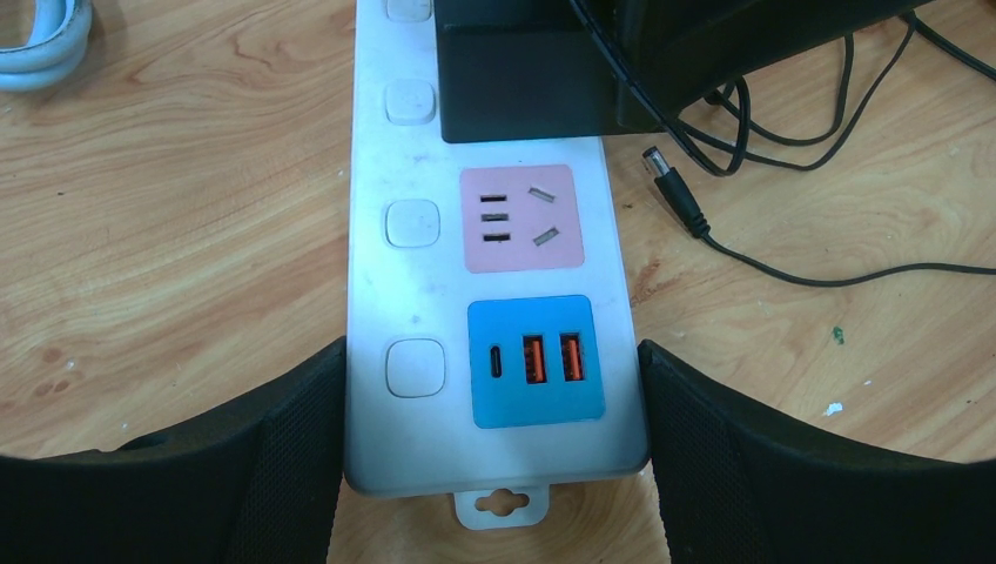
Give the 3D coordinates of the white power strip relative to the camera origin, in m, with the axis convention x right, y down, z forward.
(-0.003, 0.028, 0.128)
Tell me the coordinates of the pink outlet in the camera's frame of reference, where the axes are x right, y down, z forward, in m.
(0.004, -0.025, 0.147)
